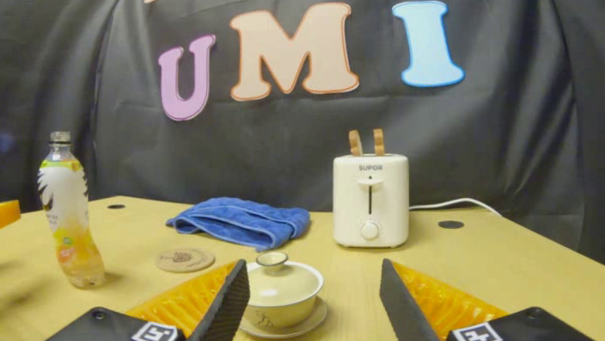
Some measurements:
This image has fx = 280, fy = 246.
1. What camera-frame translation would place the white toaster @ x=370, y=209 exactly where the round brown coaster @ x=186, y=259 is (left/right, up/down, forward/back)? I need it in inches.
left by 12.3 in, down by 3.5 in, back by 3.1 in
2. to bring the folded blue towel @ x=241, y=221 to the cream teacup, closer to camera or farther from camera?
closer
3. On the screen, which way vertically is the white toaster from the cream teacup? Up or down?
up
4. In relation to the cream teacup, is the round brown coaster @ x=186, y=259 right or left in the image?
left
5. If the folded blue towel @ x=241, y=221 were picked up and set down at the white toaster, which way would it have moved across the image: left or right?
right
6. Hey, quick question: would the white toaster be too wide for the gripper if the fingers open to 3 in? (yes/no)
yes
